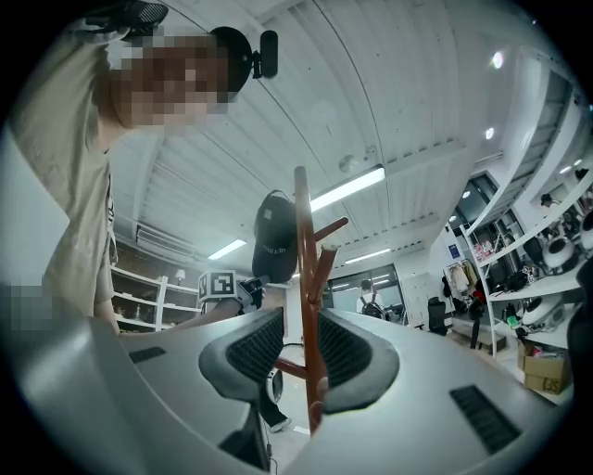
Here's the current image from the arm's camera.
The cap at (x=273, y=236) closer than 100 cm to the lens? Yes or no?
Yes
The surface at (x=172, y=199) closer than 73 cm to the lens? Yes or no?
No
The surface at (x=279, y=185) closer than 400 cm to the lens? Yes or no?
Yes
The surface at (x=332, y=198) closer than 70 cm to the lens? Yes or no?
No
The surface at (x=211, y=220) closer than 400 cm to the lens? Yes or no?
Yes
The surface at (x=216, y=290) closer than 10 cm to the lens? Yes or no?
No
